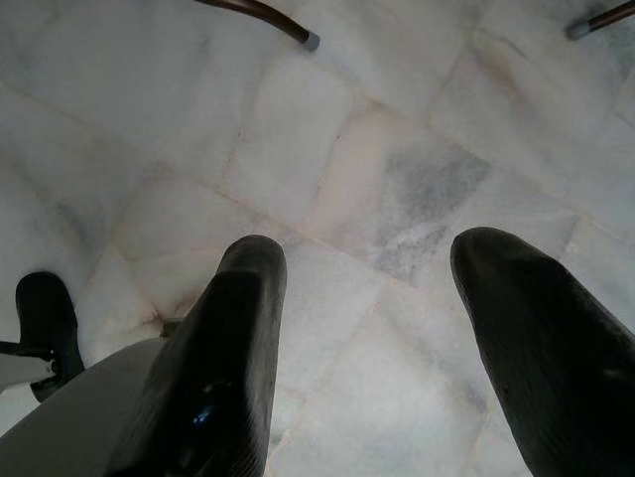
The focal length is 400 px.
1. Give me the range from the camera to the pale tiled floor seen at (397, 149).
25.8 in
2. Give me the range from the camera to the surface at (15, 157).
23.4 in
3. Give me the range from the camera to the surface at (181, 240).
24.2 in
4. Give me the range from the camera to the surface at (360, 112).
25.6 in
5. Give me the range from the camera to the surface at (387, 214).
25.6 in
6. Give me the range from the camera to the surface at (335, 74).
25.5 in
